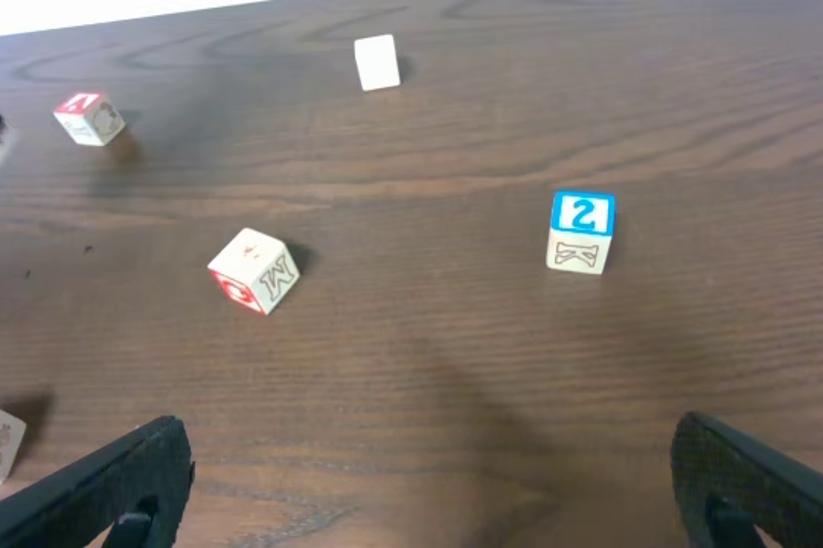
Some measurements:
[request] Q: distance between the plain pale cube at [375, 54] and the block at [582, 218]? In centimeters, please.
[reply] 23.3
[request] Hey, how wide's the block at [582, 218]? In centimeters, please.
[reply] 2.9
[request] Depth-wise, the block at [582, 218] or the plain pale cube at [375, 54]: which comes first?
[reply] block
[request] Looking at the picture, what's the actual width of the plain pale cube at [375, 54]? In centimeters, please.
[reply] 3.1
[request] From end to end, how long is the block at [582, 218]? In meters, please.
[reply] 0.041
